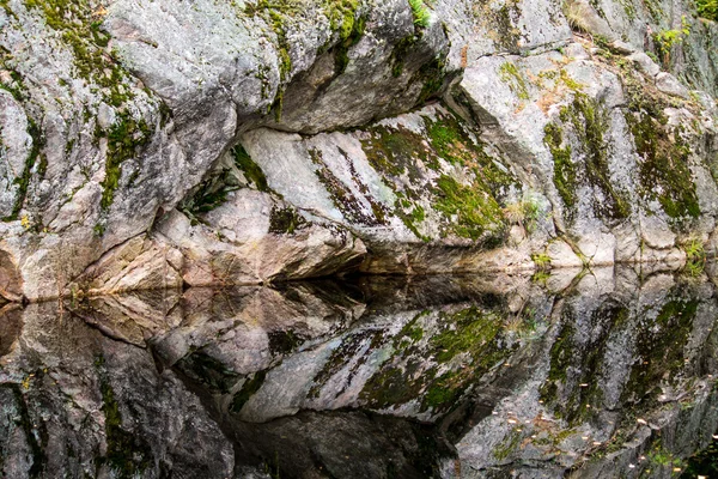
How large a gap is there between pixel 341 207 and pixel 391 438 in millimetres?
8004

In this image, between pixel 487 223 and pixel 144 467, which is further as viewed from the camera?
pixel 487 223

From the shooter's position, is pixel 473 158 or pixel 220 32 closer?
pixel 220 32

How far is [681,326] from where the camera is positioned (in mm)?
10852

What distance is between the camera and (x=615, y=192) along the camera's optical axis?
18094mm

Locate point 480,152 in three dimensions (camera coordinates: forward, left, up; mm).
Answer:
(17016, -2403, 1717)

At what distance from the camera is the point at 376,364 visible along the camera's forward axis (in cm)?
794

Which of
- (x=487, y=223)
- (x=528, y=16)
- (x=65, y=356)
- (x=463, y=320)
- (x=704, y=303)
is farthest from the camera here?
(x=528, y=16)

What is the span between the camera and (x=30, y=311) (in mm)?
9539

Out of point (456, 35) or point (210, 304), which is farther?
point (456, 35)

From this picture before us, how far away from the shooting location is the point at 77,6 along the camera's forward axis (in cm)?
1092

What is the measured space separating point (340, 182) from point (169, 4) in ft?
13.3

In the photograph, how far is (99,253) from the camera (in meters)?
10.9

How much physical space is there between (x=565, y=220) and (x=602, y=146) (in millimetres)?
2410

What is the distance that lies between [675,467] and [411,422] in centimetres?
185

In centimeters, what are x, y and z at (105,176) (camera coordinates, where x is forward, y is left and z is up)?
(1060, 312, 77)

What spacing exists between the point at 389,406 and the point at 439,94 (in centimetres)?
1104

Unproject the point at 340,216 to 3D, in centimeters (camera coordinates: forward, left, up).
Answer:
(1353, 29, 37)

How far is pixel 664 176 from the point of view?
19.2 m

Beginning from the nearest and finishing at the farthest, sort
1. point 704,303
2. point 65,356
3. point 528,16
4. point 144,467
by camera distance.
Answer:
1. point 144,467
2. point 65,356
3. point 704,303
4. point 528,16

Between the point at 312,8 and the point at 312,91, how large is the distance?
4.57ft

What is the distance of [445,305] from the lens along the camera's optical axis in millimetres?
11805

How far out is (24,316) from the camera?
9.19 m
